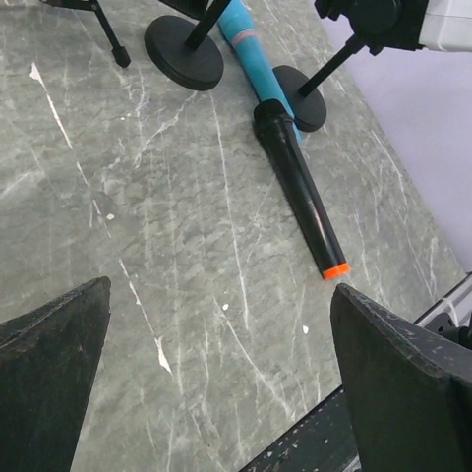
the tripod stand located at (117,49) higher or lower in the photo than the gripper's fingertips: higher
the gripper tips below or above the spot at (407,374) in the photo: above
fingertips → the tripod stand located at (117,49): 41.2 cm
